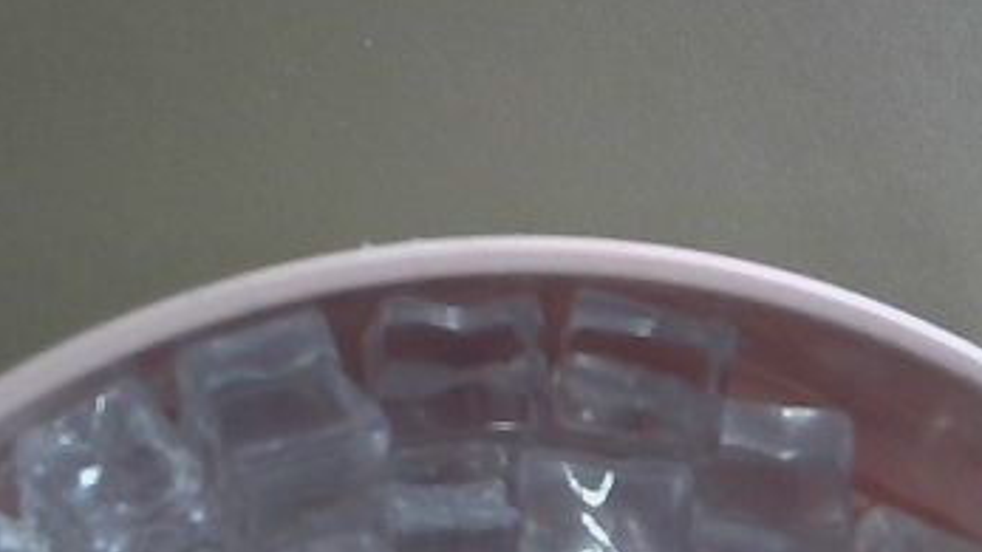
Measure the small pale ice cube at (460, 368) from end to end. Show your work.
True span ≈ 2.4 cm
Endpoints: (366, 368), (544, 368)
Apparent span = 544 − 366 = 178 px
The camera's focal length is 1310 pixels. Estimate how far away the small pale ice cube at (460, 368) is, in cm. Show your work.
Distance from the camera = focal length × true span ÷ apparent span = 1310 × 2.4 ÷ 178 = 17.7 cm
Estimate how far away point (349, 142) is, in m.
0.22
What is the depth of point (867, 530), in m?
0.18
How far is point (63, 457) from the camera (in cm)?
16.4
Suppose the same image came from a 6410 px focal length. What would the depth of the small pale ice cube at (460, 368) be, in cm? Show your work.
Distance from the camera = focal length × true span ÷ apparent span = 6410 × 2.4 ÷ 178 = 86.4 cm
